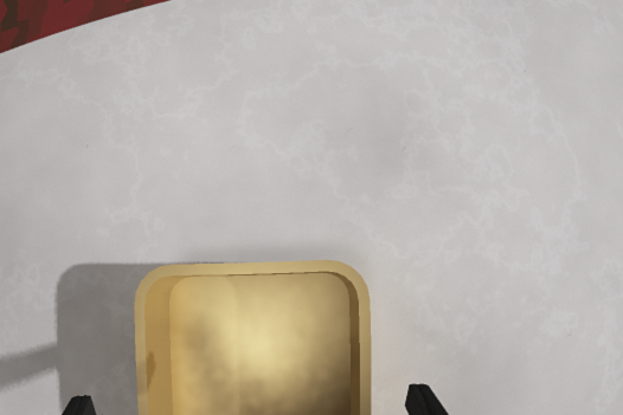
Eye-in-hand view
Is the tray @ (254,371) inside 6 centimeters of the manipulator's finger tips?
No
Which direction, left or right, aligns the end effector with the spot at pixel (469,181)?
Right
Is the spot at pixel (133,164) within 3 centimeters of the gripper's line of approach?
No
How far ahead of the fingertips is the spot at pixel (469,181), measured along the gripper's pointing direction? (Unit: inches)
4 inches
